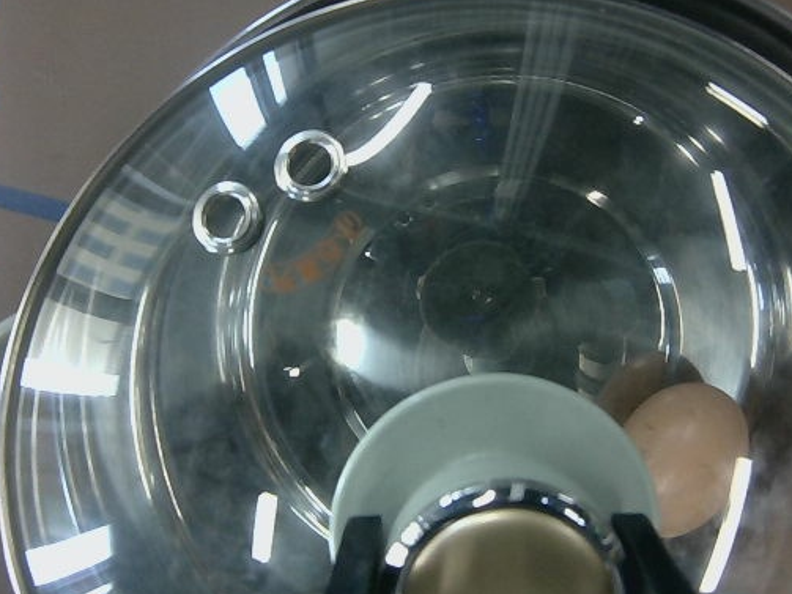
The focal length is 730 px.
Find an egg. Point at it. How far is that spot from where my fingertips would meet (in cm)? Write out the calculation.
Where the fingertips would meet: pixel (493, 555), depth ≈ 16.0 cm
Egg: pixel (688, 429), depth ≈ 25.3 cm
Ahead = object depth − fingertip depth = 25.3 − 16.0 = 9.3 cm
Right of the fingertips ≈ 7.4 cm
Down from the fingertips ≈ -0.9 cm
Distance = √(ahead² + right² + down²) = √(9.3² + 7.4² + (-0.9)²) = 11.9 cm
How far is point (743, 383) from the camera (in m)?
0.238
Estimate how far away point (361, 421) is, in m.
0.257
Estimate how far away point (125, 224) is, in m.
0.178
